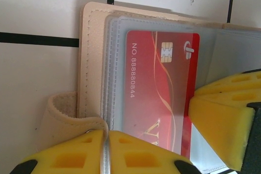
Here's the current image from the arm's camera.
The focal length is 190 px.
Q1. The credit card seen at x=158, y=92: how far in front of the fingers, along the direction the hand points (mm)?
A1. That'd be 20 millimeters.

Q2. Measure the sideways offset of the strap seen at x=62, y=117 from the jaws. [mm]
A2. Roughly 18 millimeters to the left for the strap seen at x=62, y=117.

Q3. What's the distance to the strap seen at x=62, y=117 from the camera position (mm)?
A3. I'd say 79 millimeters.

